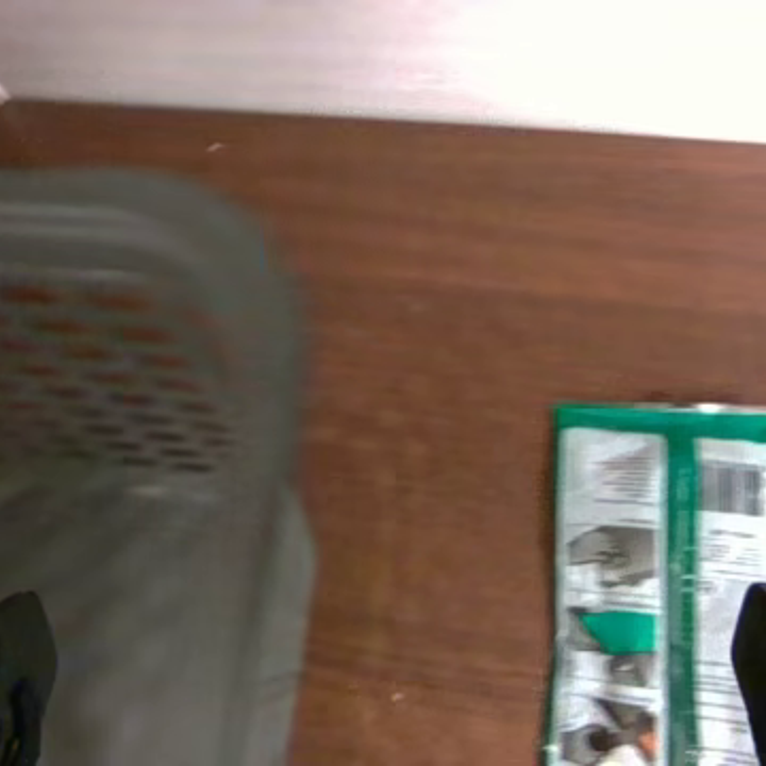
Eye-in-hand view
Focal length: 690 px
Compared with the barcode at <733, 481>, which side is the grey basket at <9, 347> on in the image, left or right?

Left.

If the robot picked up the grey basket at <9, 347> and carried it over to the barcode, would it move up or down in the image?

Down.

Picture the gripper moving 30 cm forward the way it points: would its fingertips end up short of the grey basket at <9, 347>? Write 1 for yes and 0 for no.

0

